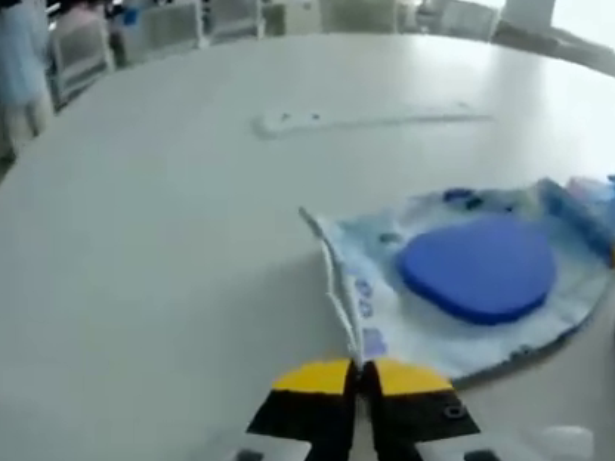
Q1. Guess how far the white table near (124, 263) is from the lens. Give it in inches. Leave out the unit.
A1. 7.5

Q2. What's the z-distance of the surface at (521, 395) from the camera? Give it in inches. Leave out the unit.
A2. 4.3

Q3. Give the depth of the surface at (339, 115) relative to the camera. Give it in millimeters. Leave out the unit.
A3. 324

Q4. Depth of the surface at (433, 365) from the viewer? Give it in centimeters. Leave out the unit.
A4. 12.1

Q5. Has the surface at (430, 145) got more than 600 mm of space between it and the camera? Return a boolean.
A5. False

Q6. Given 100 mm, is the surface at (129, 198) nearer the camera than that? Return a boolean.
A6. False

